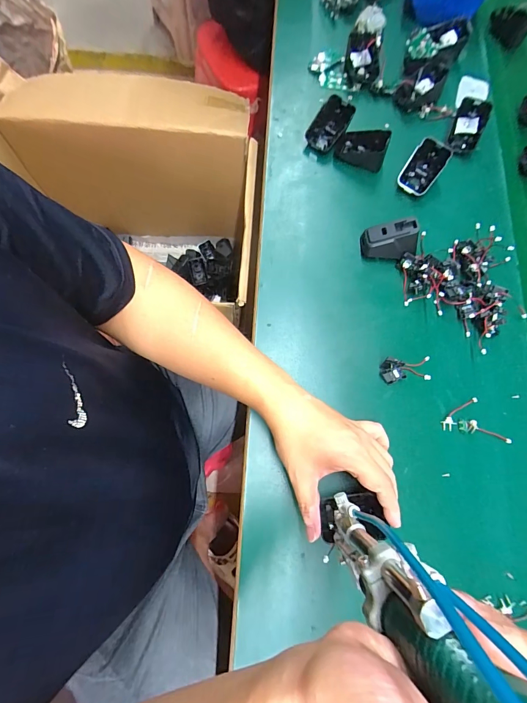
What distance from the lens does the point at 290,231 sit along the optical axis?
46.3 centimetres

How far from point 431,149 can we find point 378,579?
20.03 inches

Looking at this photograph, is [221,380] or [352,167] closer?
[221,380]

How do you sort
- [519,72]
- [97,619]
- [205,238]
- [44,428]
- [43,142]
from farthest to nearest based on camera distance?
[205,238], [43,142], [519,72], [97,619], [44,428]

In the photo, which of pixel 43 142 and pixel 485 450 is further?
pixel 43 142

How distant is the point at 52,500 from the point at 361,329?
0.36 meters

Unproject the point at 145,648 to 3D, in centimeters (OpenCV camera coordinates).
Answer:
(-15.2, 38.2, 43.9)

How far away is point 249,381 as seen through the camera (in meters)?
0.35

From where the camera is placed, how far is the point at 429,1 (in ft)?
1.70

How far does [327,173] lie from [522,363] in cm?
35.8

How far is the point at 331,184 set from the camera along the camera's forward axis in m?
0.48

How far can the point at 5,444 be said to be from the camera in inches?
7.52

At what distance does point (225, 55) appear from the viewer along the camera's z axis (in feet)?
2.73

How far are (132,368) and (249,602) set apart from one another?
27.4 centimetres

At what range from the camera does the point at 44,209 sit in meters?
0.26

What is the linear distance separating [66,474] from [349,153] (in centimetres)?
51.5

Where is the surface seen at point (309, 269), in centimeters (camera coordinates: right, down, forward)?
(6.1, -10.8, 44.9)

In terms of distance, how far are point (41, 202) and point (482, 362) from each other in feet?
1.56

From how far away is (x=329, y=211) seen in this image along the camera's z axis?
468mm

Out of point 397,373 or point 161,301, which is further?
point 397,373

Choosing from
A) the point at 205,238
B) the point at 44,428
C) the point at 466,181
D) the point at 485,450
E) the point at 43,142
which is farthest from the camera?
the point at 205,238

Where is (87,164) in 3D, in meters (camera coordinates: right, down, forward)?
(-0.375, -0.399, 0.728)

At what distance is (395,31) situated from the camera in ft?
1.78
